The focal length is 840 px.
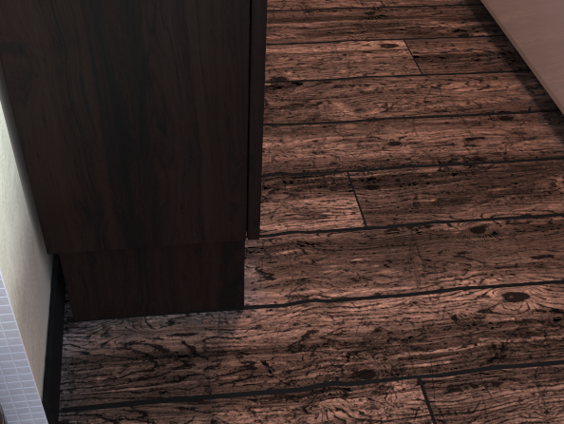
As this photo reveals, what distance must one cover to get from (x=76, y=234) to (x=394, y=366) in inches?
24.4

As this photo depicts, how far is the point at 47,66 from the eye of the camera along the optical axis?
1161mm

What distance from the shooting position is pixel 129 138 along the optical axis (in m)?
1.27

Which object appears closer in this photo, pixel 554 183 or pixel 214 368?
pixel 214 368

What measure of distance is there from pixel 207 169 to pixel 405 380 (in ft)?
1.77

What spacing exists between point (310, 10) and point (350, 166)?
80 centimetres

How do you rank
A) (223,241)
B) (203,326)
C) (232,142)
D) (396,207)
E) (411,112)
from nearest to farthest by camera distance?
1. (232,142)
2. (223,241)
3. (203,326)
4. (396,207)
5. (411,112)

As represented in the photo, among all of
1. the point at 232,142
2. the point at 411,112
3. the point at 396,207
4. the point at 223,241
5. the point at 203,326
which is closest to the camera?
the point at 232,142

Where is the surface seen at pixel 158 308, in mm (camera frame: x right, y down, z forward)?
(-236, 184, 1608)

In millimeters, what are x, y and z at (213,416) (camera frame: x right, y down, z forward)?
(-119, 353, 1456)

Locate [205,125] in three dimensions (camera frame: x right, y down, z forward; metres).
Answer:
(-0.12, -0.13, 1.28)

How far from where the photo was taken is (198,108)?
1.25 metres

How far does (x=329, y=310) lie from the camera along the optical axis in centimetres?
165

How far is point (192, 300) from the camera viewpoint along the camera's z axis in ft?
5.27

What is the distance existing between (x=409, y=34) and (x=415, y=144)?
0.57 metres

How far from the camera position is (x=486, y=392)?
1514 millimetres

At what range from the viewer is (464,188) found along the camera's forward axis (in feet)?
6.39

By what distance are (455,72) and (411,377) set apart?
3.61 feet

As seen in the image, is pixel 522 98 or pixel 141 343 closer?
pixel 141 343

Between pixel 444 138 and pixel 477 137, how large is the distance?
0.27ft

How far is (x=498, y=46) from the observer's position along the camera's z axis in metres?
2.48

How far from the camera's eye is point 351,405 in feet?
4.87
